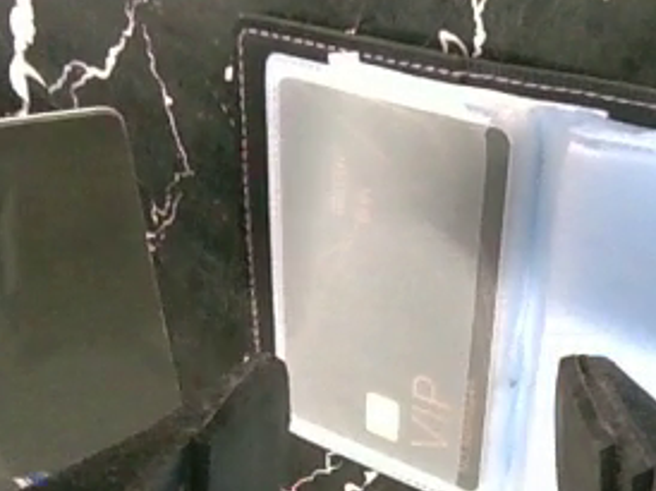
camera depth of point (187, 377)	27 centimeters
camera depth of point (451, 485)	21 centimeters
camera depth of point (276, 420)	14 centimeters
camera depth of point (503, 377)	19 centimeters
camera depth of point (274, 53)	21 centimeters
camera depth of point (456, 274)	19 centimeters
